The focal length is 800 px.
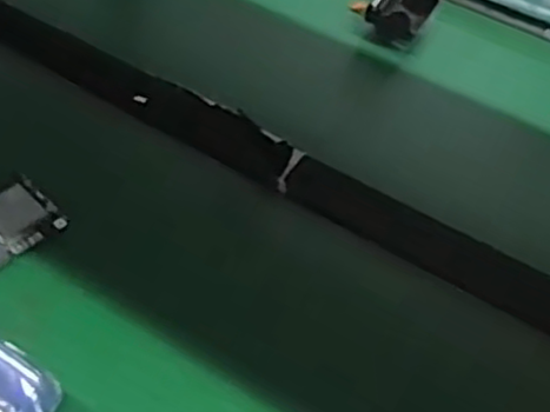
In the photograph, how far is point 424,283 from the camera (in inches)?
25.20

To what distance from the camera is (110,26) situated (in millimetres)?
1071

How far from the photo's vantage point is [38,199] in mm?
586

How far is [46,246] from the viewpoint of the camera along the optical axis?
57.3cm

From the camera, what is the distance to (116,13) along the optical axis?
42.03 inches

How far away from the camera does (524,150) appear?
0.70 m

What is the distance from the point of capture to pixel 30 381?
459 mm

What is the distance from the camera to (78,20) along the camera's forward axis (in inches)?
41.32
